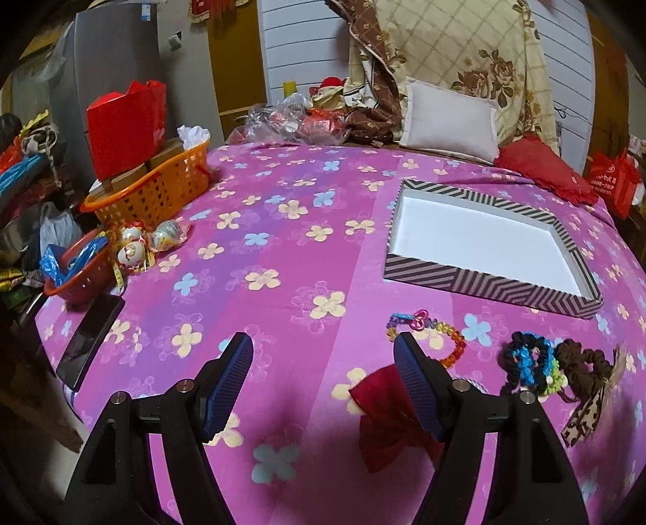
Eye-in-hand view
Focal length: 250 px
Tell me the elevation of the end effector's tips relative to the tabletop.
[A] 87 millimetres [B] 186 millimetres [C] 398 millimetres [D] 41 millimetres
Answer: A
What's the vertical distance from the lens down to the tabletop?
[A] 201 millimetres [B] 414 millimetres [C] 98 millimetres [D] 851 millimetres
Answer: A
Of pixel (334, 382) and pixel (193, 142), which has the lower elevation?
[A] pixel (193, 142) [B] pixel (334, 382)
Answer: B
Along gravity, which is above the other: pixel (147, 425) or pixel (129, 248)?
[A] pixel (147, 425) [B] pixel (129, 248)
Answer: A
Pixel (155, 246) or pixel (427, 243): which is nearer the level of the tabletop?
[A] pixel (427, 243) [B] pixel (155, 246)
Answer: A
